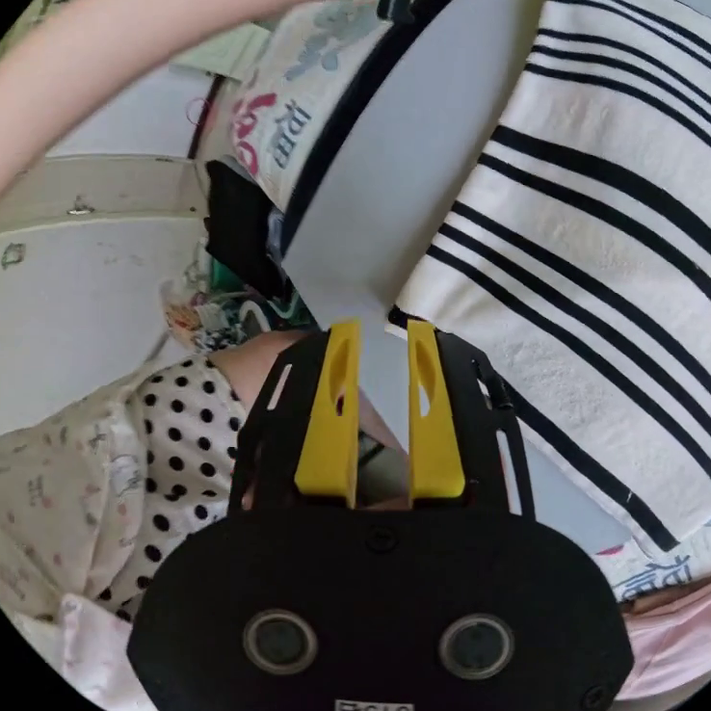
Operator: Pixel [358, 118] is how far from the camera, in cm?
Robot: 17.5 centimetres
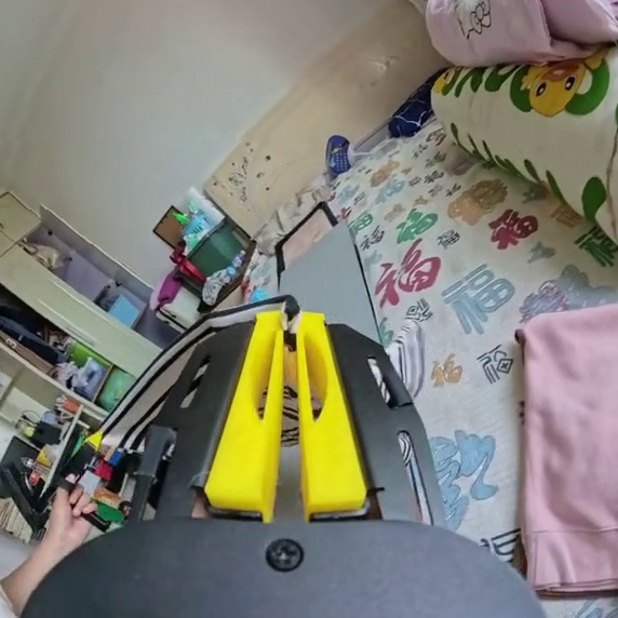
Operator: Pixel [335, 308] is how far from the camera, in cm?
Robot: 132.8 centimetres
